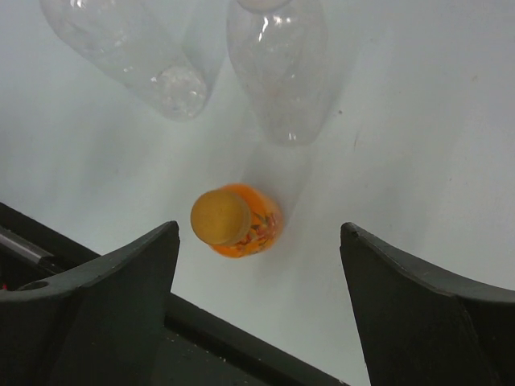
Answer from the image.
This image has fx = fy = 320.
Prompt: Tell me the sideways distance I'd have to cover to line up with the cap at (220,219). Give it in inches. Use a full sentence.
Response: The left/right gap between the gripper fingers and the cap at (220,219) measures 1.0 inches left.

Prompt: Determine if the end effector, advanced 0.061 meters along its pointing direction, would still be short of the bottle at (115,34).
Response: Yes

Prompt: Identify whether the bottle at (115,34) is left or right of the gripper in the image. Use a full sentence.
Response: With the gripper as reference, the bottle at (115,34) sits to the left.

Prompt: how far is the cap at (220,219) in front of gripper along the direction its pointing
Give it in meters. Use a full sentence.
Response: Moving straight along its axis, the tool tip reaches the level of the cap at (220,219) after 0.042 meters.

